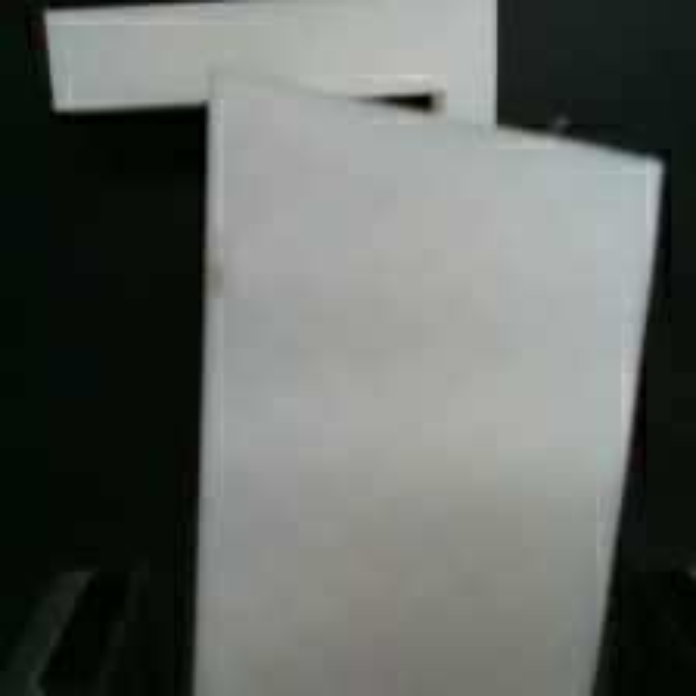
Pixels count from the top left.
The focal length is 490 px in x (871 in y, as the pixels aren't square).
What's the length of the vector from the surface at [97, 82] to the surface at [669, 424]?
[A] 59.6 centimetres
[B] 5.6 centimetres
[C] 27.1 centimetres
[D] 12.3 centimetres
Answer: [C]
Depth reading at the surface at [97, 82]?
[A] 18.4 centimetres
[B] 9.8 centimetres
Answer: [A]
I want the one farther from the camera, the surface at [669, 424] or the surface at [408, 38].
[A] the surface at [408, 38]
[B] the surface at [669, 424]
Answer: [B]
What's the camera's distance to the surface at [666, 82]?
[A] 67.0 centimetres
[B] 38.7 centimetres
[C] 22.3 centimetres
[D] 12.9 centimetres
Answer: [C]
